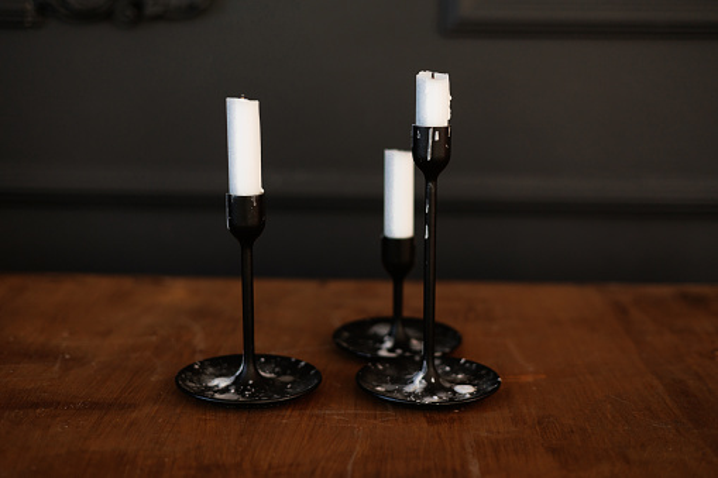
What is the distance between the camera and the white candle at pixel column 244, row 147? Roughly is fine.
Approx. 0.84 meters
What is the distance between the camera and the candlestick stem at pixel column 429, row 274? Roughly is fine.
Approx. 0.86 meters
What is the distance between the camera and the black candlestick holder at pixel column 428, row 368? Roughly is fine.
Approx. 0.88 meters
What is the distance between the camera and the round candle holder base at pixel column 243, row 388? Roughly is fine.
Approx. 0.87 meters
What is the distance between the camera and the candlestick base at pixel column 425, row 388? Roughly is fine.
Approx. 0.87 meters
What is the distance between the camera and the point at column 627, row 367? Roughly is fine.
Approx. 0.94 meters
